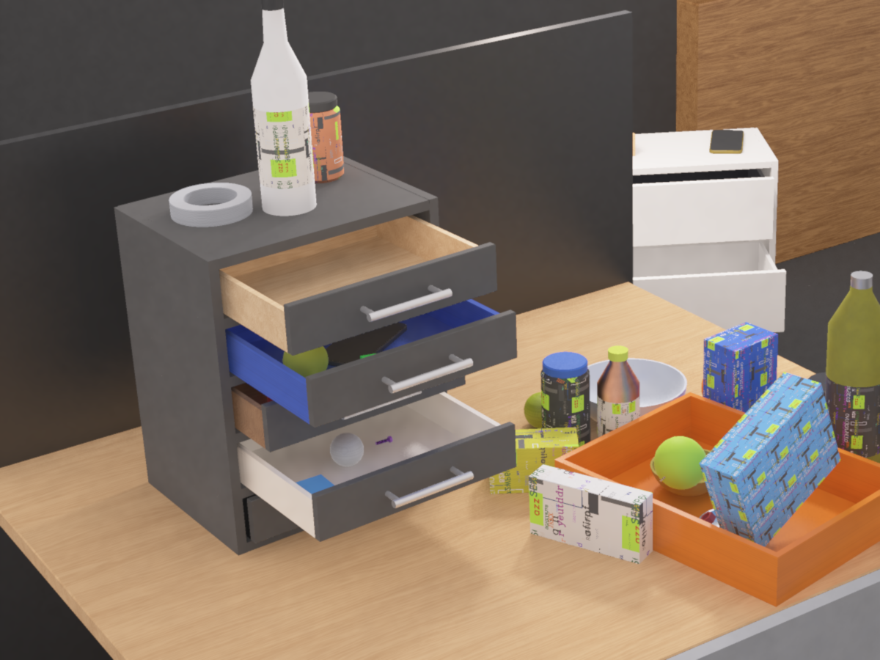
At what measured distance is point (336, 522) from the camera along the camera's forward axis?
2.405 metres

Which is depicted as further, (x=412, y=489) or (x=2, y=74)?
(x=2, y=74)

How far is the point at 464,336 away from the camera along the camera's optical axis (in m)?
2.422

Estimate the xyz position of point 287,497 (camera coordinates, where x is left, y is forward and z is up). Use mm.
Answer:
(205, 2451, -224)

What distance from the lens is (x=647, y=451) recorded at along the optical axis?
2.771 metres

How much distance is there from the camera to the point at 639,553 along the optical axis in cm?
250.1

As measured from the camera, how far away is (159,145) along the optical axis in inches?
111.19

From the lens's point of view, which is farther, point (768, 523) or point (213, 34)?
point (213, 34)

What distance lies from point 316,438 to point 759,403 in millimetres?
643

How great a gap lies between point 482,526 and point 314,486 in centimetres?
29.5

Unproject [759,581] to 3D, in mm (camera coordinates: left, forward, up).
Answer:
(-419, 2404, -331)

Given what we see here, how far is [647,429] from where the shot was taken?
9.040ft

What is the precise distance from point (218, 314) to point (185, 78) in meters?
3.210

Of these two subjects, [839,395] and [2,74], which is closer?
[839,395]

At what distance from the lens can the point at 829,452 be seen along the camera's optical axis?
2540 mm

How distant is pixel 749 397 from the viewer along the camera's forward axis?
109.73 inches

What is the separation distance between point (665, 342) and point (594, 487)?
2.319ft
